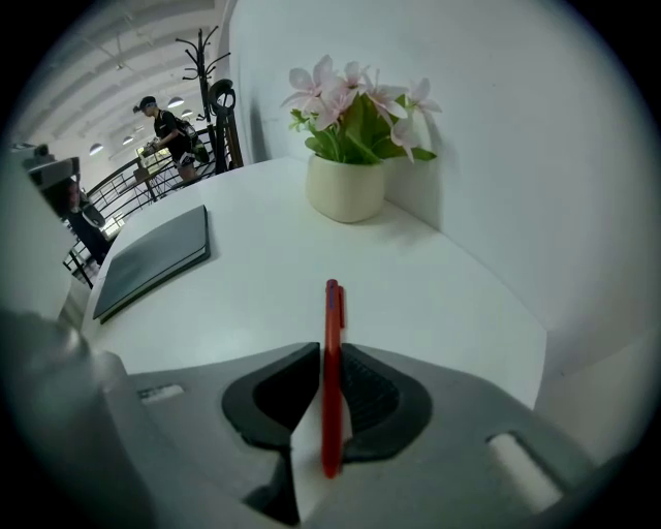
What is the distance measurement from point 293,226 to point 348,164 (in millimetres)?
107

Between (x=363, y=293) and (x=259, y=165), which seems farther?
(x=259, y=165)

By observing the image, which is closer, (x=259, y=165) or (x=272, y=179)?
(x=272, y=179)

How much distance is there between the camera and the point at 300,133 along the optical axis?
0.414 metres

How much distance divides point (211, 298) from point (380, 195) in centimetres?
24.8

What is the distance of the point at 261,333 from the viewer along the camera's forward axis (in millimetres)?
116

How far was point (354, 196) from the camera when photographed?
0.191 m

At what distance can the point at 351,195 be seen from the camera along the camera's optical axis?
189 millimetres

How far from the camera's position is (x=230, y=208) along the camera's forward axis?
248 mm

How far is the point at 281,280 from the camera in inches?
5.95

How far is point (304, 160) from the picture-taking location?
18.04 inches

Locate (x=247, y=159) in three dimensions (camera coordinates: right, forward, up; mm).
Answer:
(-811, 1246, 1024)

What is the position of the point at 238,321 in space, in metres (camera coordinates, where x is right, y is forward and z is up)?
(-0.081, 0.120, -0.050)

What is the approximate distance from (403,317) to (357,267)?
68 mm

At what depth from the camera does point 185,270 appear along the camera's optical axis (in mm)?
154

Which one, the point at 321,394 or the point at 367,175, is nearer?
the point at 321,394

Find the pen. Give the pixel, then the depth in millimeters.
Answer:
(332,320), 115 millimeters

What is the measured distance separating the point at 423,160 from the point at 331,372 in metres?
0.289
